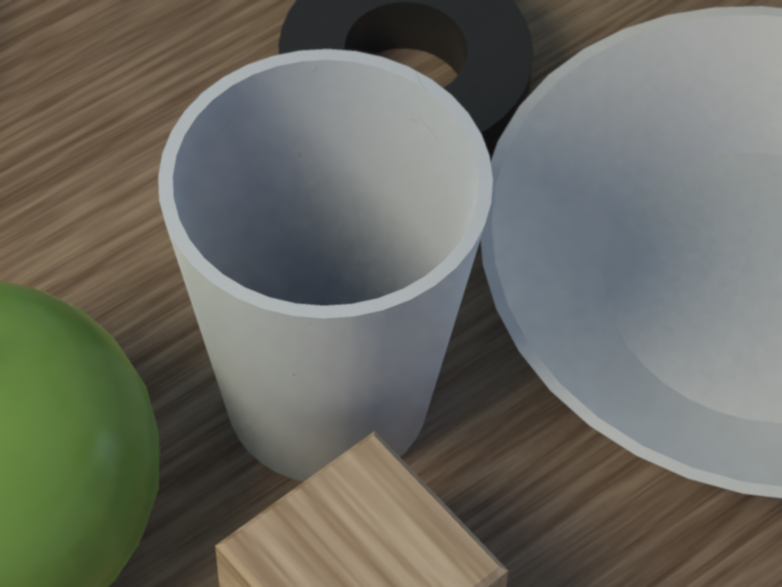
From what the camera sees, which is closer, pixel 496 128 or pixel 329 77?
pixel 329 77

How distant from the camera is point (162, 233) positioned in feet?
1.82

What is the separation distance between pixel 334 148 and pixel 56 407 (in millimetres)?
92

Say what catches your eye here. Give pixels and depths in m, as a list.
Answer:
- cup [325, 228]: 0.516 m

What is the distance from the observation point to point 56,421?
1.466 ft

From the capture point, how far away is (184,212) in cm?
46.7

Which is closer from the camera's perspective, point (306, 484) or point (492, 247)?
point (306, 484)

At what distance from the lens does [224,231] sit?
496 mm

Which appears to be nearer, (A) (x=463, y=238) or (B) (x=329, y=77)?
(A) (x=463, y=238)

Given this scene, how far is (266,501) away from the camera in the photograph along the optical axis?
20.23 inches

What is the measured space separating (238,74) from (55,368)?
0.247 feet

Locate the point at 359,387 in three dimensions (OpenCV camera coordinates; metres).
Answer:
(-0.007, 0.020, 0.470)

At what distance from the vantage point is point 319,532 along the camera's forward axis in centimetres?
46.0

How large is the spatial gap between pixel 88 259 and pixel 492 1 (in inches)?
4.98

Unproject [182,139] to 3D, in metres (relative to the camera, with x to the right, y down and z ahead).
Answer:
(-0.044, -0.033, 0.462)

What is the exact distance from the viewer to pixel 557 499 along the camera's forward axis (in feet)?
1.69

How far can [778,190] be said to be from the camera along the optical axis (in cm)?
56.2

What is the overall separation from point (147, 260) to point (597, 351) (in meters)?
0.12
